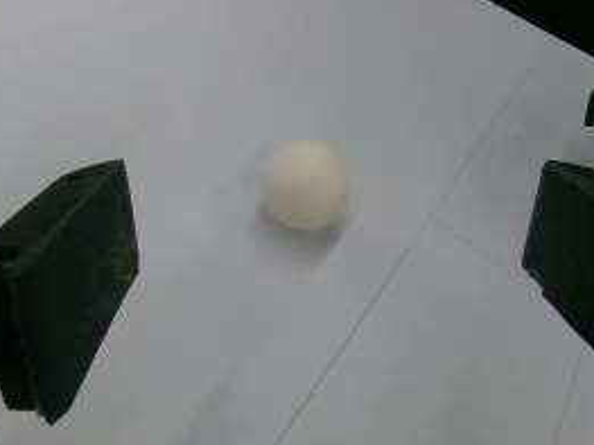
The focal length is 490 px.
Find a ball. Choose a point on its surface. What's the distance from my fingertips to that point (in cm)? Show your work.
Where the fingertips would meet: pixel (321, 209), depth ≈ 10.8 cm
Ball: pixel (308, 181), depth ≈ 20.1 cm
Ahead = object depth − fingertip depth = 20.1 − 10.8 = 9.3 cm
Right of the fingertips ≈ -0.1 cm
Down from the fingertips ≈ -1.5 cm
Straight-line distance = √(ahead² + right² + down²) = √(9.3² + (-0.1)² + (-1.5)²) = 9.4 cm
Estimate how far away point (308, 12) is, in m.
0.335
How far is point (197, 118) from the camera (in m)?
0.255
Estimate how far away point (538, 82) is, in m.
0.351
